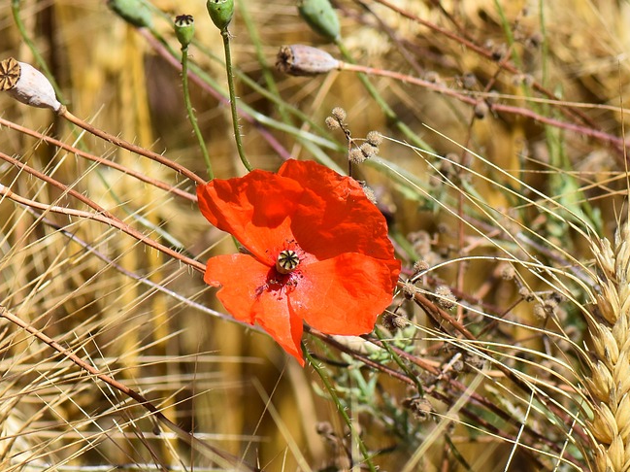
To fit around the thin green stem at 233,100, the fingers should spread 0.2cm.
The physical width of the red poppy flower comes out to 6.2cm.
